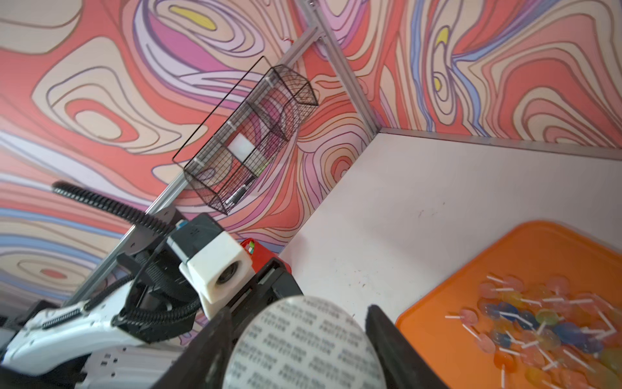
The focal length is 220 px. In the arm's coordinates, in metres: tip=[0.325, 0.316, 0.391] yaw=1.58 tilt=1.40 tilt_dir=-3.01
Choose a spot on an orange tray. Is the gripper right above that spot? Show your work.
Orange tray: pixel (541, 250)
Spot straight below the gripper: (301, 318)
Error right in the picture ≈ 0.209 m
Error up in the picture ≈ 0.174 m
Picture right, in the arm's axes = (cos(yaw), sin(yaw)) = (cos(1.58), sin(1.58)) = (-0.009, 1.000)
Picture up, in the arm's axes = (-sin(yaw), cos(yaw)) = (-1.000, -0.009)
Move = error right × picture right + error up × picture up = 0.209 × (-0.009, 1.000) + 0.174 × (-1.000, -0.009) = (-0.176, 0.207) m
Target = tip + move = (0.325, 0.316) + (-0.176, 0.207) = (0.149, 0.523) m
Length of the move = √((-0.176)² + 0.207²) = 0.272 m
Lined up (within 0.02 m)? 0.272 ≥ 0.02, so no
